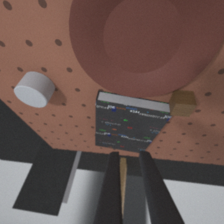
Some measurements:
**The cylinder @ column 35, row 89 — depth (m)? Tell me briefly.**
0.214 m from the camera.

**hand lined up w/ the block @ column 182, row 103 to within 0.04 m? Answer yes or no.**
No

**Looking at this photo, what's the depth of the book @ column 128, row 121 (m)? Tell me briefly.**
I'd estimate 0.272 m.

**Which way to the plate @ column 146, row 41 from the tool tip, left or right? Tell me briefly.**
From what I can see, right.

